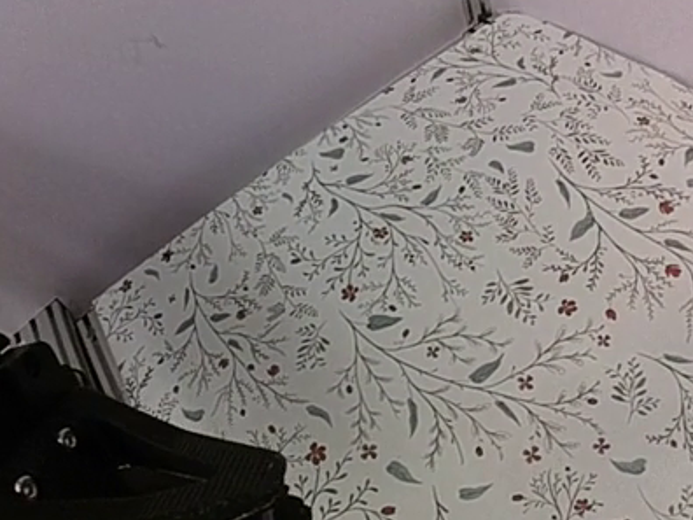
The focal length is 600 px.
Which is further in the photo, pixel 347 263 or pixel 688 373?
pixel 347 263

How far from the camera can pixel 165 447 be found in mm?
139

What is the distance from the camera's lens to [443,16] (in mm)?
829

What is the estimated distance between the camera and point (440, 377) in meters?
0.496

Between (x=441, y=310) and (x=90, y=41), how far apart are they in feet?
1.506

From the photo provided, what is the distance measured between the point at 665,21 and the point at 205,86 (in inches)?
21.59

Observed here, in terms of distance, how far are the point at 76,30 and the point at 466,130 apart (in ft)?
1.471

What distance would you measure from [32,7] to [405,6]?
49.2cm

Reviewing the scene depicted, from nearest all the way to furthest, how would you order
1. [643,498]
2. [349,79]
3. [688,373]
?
1. [643,498]
2. [688,373]
3. [349,79]

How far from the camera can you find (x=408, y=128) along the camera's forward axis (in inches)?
27.61

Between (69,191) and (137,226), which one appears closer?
(69,191)

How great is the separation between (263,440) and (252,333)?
0.117 m

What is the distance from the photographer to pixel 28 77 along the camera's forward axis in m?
0.554

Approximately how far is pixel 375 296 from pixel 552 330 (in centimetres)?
17.0

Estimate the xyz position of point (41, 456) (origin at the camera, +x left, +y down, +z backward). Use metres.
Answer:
(0.079, 0.051, -0.135)

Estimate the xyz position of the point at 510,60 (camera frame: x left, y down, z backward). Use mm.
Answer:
(-211, -257, -724)

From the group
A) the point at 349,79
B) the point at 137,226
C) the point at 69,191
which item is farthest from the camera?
the point at 349,79

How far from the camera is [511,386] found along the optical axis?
46.9cm

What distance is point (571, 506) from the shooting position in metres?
0.394

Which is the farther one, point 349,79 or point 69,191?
point 349,79

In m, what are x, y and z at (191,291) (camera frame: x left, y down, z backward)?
(0.171, 0.035, -0.647)

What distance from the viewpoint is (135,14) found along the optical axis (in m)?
0.587

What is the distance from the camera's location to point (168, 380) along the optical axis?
582 mm
